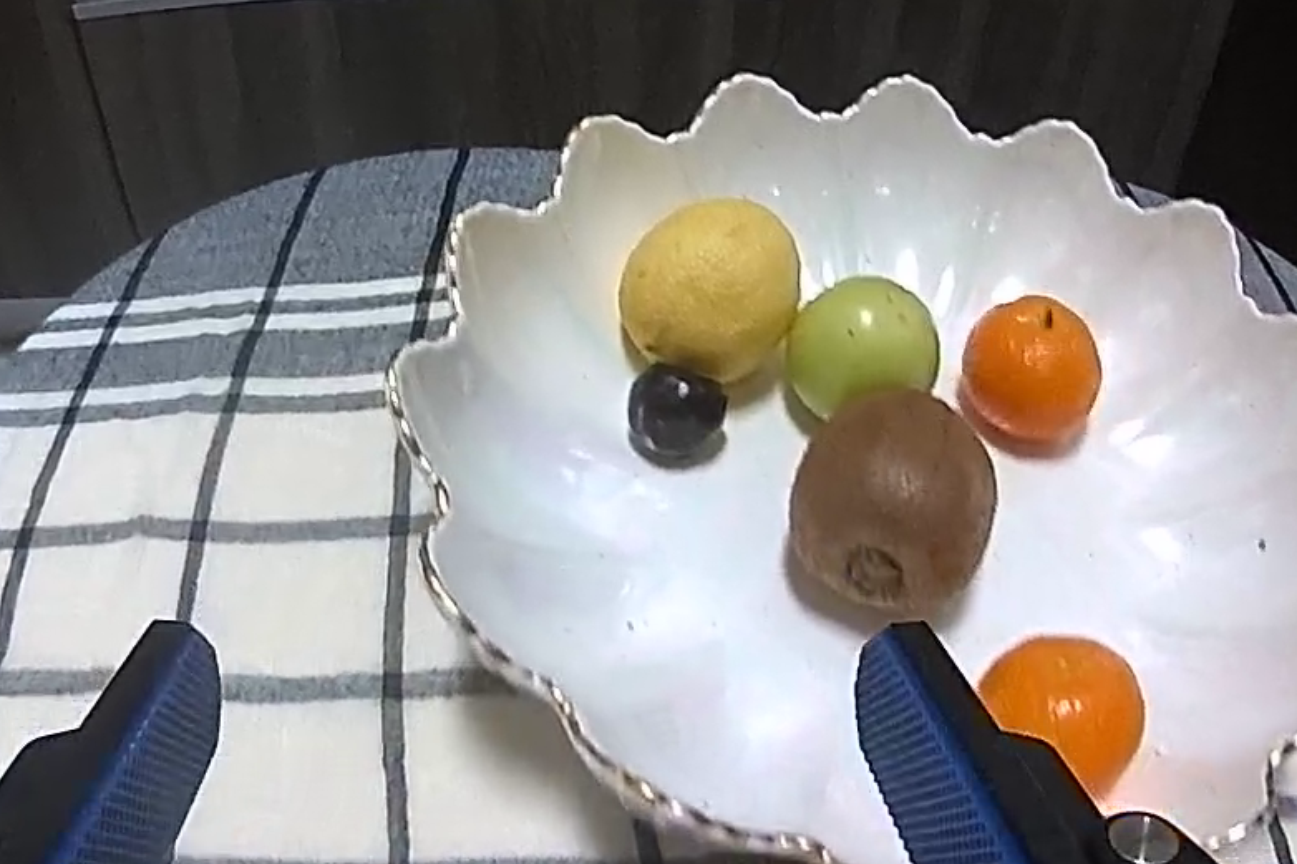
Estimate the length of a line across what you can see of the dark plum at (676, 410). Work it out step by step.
Physical span ≈ 3.1 cm
Opposite edges: (676, 367), (676, 468)
Span in pixels = 468 − 367 = 101 px
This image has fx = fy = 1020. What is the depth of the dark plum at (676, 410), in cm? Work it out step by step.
Distance = focal length × physical span ÷ span in pixels = 1020 × 3.1 ÷ 101 = 31.3 cm
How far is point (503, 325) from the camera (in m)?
0.297
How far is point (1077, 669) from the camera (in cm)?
20.9
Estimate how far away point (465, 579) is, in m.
0.221
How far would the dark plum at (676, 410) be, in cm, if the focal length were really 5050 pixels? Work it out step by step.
Distance = focal length × physical span ÷ span in pixels = 5050 × 3.1 ÷ 101 = 155.0 cm
